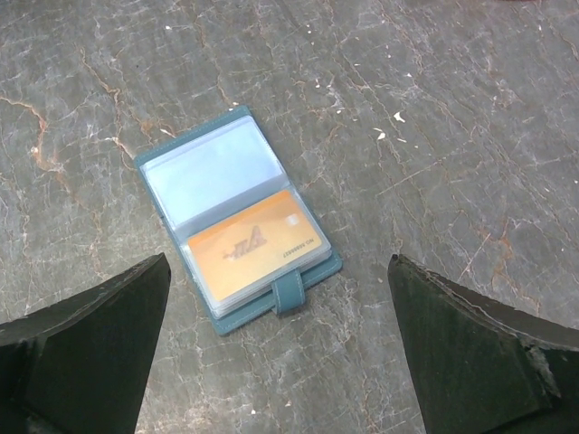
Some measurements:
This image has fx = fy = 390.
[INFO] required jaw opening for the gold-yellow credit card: 5.1 cm.
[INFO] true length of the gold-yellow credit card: 8.7 cm.
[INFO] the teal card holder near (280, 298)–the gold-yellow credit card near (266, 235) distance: 4.7 cm.
